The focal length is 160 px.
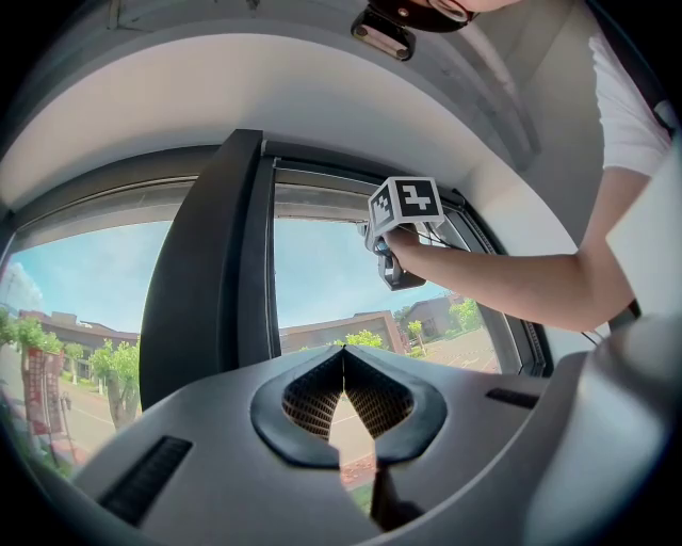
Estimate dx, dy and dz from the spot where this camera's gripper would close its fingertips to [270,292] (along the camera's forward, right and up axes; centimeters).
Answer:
(7.1, -9.2, 2.5)

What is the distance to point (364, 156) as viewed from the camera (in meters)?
0.47

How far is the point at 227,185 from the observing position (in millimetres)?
192

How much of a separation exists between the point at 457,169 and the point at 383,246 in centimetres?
67.9

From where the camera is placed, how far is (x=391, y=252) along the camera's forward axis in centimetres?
25.9

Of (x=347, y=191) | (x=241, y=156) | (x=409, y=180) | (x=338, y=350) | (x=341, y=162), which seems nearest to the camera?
(x=338, y=350)

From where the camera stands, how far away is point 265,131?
338 millimetres

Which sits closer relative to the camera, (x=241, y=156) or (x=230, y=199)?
(x=230, y=199)

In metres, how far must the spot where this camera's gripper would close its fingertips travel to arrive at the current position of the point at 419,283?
0.20

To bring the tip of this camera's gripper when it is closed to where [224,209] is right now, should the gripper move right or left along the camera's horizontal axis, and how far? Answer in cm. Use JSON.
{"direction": "left", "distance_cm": 15.4}

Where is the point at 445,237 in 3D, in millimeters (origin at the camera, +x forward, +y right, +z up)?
(693, 511, 153)

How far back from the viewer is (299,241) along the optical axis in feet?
1.42

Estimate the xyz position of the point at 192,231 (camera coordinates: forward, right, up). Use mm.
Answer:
(137, -163, 40)

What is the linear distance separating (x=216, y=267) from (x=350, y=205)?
46.9 centimetres

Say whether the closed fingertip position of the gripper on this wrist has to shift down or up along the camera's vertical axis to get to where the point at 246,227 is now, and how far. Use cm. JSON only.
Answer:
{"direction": "up", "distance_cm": 10.9}

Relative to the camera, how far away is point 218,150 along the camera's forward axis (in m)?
0.23

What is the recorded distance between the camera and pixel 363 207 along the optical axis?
54.7 cm

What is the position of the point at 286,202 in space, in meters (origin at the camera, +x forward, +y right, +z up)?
(0.426, -0.156, 0.190)

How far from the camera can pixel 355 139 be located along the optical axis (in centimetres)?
41.6

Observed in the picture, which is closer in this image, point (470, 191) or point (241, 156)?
point (241, 156)

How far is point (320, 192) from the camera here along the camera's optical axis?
0.47 metres

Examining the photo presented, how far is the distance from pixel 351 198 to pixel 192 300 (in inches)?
20.23

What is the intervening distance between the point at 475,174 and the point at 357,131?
609 millimetres

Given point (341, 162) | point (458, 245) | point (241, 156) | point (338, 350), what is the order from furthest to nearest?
point (458, 245) > point (341, 162) > point (241, 156) > point (338, 350)

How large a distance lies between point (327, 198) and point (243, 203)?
12.72 inches

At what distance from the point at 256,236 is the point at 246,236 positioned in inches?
0.49
